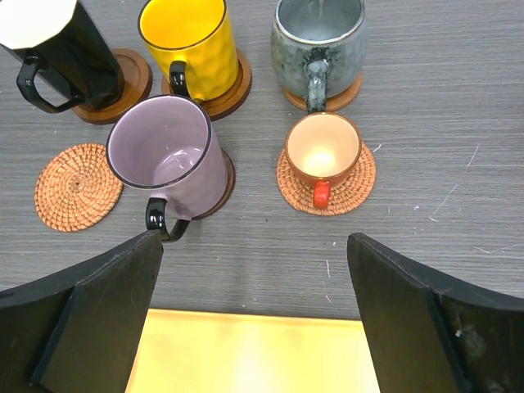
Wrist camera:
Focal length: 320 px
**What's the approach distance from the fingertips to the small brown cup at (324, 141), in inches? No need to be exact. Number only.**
5

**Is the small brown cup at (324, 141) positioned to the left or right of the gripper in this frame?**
right

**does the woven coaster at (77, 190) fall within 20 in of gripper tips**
yes

